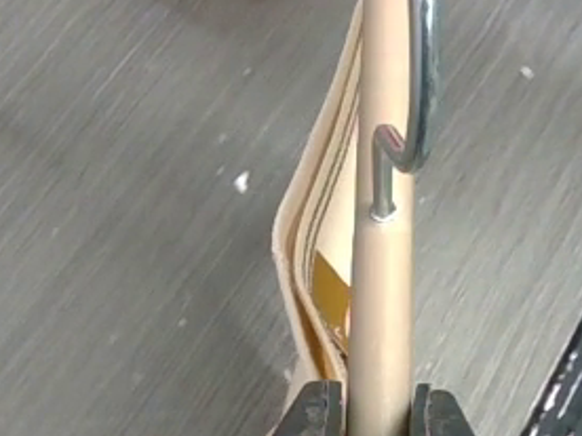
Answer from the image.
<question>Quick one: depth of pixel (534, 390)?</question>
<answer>About 459 mm.</answer>
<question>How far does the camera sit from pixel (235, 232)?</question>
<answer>Depth: 477 mm.</answer>
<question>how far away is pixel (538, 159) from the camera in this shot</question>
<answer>517 mm.</answer>
